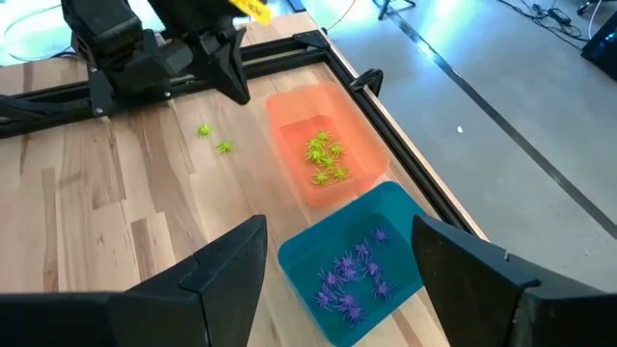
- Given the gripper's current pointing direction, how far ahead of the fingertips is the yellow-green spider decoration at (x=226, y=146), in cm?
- It's 39.4 centimetres.
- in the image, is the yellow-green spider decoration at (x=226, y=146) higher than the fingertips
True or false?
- True.
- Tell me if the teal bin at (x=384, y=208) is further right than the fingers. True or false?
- true
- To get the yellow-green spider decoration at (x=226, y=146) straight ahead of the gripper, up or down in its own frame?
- Go down.
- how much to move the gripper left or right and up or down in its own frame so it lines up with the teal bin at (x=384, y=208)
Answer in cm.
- Go 8.8 centimetres right and 14.9 centimetres down.
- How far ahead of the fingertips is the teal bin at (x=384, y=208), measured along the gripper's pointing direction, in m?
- Around 0.305 metres forward.
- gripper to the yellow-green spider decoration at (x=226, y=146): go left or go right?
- Left for the yellow-green spider decoration at (x=226, y=146).
